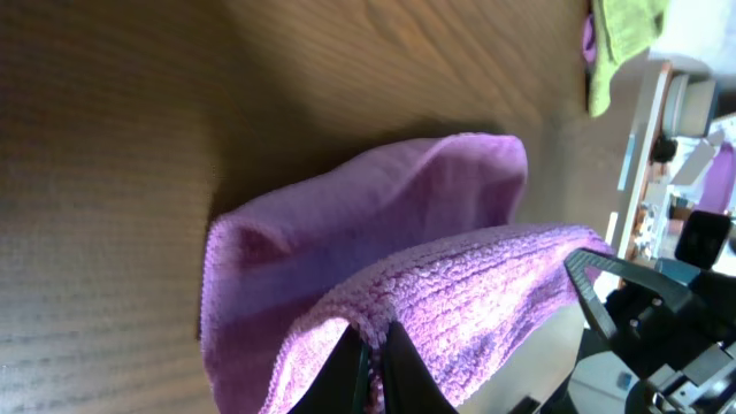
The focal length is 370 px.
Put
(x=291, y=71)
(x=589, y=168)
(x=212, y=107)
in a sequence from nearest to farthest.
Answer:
1. (x=212, y=107)
2. (x=291, y=71)
3. (x=589, y=168)

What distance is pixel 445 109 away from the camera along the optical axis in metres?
0.260

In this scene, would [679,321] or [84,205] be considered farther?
[679,321]

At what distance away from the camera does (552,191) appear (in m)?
0.474

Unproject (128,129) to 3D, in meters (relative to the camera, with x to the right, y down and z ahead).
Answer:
(-0.081, -0.026, 0.123)

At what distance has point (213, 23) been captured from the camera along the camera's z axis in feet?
0.447

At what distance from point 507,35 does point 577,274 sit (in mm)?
198

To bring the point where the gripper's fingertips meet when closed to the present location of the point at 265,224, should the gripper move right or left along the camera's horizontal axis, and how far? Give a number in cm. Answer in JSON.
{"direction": "left", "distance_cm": 4.5}

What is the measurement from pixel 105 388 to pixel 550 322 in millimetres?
619

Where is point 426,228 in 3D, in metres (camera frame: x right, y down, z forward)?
(0.038, 0.014, 0.256)

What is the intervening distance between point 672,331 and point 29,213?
0.349 metres

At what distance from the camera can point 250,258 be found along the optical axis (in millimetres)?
162

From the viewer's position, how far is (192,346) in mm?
155

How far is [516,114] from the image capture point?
0.348 metres

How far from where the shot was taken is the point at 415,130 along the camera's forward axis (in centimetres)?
23.9

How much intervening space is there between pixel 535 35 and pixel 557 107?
0.366 ft

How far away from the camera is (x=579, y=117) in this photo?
1.646 feet

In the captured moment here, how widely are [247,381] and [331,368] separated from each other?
0.408 feet

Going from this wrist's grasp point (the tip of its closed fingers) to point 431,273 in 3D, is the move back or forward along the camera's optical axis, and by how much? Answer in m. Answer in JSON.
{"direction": "forward", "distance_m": 0.039}

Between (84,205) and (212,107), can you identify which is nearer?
(84,205)

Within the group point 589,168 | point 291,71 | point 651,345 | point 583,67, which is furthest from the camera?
point 589,168

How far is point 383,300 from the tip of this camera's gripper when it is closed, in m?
0.011

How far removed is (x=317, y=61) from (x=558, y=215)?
17.84 inches

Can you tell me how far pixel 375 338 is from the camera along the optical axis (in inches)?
3.22

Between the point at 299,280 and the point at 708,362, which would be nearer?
the point at 299,280

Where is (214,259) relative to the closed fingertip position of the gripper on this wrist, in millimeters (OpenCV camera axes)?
(-63, -13, 57)

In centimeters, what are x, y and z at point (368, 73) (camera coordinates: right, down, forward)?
(-0.1, -7.2, 19.9)
